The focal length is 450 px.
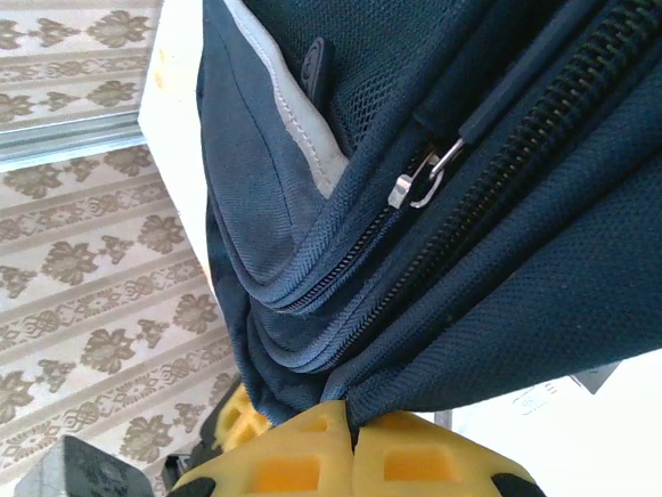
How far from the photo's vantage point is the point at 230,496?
58 mm

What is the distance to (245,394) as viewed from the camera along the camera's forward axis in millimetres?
205

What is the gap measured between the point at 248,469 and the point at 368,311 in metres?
0.038

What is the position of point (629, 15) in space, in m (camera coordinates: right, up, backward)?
(0.042, 0.032, -0.060)

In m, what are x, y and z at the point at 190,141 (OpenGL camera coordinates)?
(-0.168, 0.128, -0.540)

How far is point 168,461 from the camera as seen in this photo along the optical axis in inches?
9.04

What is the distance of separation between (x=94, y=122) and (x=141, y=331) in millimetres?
329

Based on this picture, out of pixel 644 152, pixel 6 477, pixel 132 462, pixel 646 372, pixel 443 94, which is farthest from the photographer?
pixel 132 462

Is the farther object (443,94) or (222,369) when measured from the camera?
(222,369)

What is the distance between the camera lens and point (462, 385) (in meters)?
0.073

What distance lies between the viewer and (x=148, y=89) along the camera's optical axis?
596 mm

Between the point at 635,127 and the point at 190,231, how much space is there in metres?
0.650

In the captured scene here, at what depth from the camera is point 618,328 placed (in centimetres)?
6.3

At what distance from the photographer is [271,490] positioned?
0.224ft

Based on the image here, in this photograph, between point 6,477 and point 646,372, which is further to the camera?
point 6,477

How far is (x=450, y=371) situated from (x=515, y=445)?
249 mm

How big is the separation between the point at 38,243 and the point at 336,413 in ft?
2.321

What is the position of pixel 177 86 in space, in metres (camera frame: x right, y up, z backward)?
(-0.176, 0.186, -0.516)

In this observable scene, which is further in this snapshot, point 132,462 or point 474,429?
point 132,462

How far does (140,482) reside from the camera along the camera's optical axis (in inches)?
7.21

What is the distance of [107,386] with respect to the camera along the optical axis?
2.114 feet

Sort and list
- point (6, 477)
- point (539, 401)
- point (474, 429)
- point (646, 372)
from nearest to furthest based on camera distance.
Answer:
point (646, 372)
point (539, 401)
point (474, 429)
point (6, 477)
